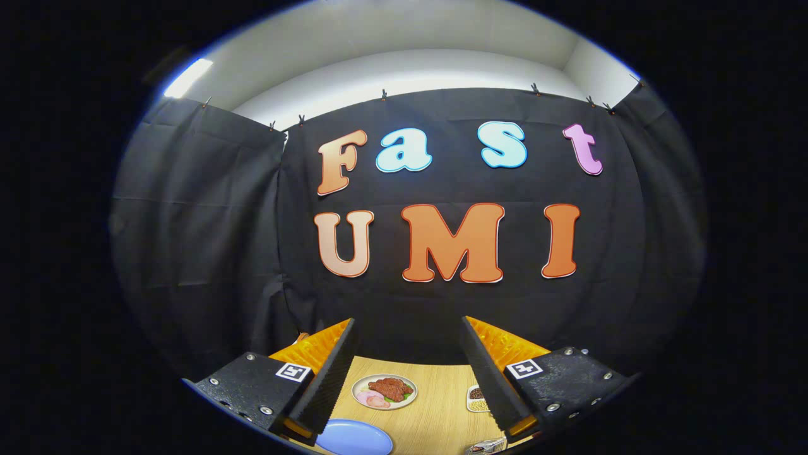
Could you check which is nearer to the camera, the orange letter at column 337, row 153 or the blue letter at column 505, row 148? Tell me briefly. That would be the blue letter.
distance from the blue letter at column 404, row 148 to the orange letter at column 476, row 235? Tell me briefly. 46.8 cm or so.
